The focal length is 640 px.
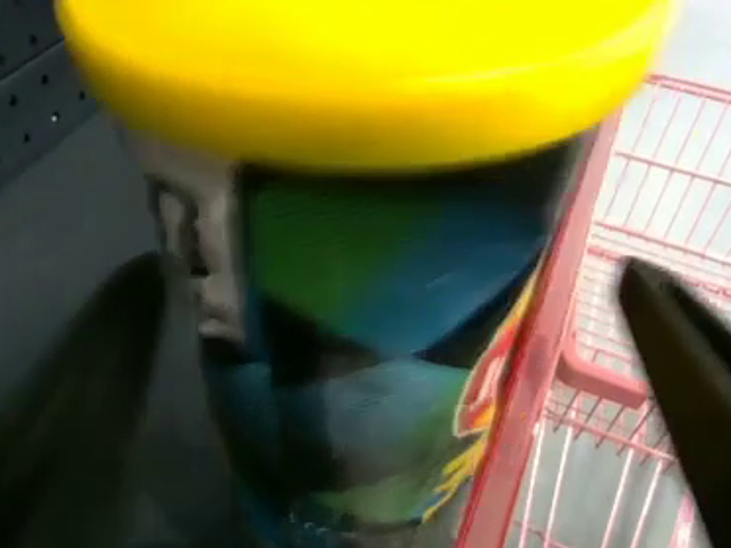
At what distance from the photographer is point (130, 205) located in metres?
0.345

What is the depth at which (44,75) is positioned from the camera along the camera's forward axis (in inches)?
14.30

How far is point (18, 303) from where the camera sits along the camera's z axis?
0.954 ft

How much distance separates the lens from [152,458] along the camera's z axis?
23.7 centimetres

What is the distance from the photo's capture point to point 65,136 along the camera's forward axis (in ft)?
1.268

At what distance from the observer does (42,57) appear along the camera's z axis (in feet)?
1.177

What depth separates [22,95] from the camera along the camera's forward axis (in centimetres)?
35.1

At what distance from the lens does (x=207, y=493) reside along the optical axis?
0.231m

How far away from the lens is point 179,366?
27.0 cm
